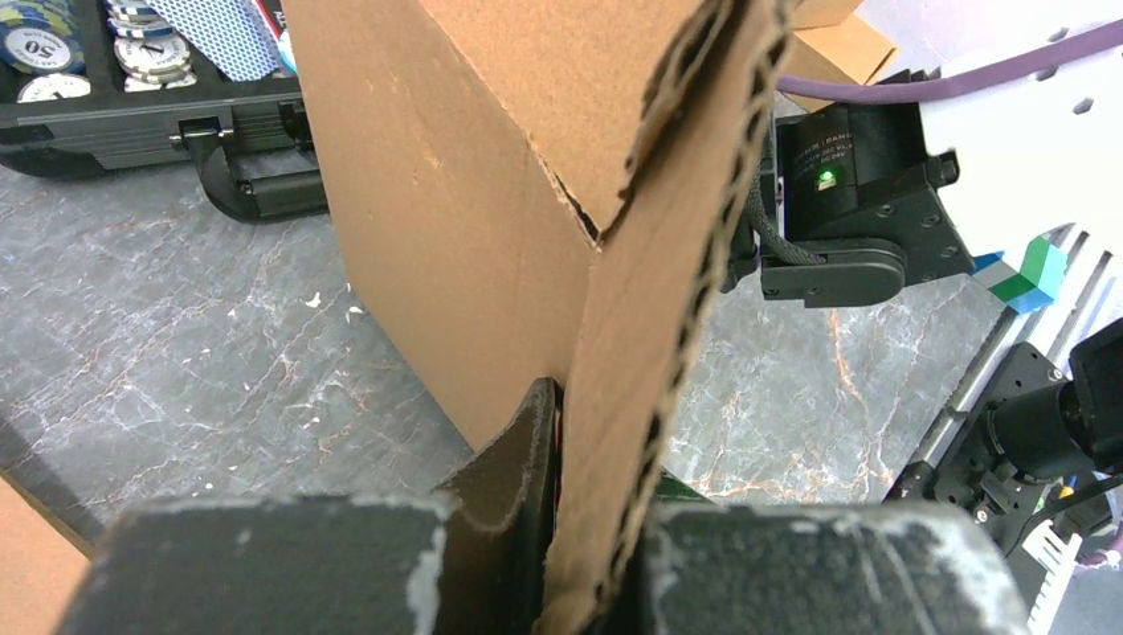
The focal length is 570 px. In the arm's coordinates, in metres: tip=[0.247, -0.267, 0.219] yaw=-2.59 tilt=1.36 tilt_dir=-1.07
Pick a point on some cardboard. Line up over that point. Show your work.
Cardboard: pixel (44, 562)
Where the gripper would land: (480, 511)
Gap right in the image ≈ -0.192 m
Gap up in the image ≈ -0.031 m
Image right, in the arm's axes = (cos(yaw), sin(yaw)) = (cos(-2.59), sin(-2.59)) = (-0.852, -0.524)
Image up, in the arm's axes = (-sin(yaw), cos(yaw)) = (0.524, -0.852)
Move = gap right * image right + gap up * image up = -0.192 * (-0.852, -0.524) + (-0.031) * (0.524, -0.852) = (0.147, 0.127) m
Target = tip + move = (0.247, -0.267) + (0.147, 0.127) = (0.394, -0.140) m
Length of the move = sqrt(0.147^2 + 0.127^2) = 0.194 m
Already lined up (within 0.02 m)? 0.194 >= 0.02, so no
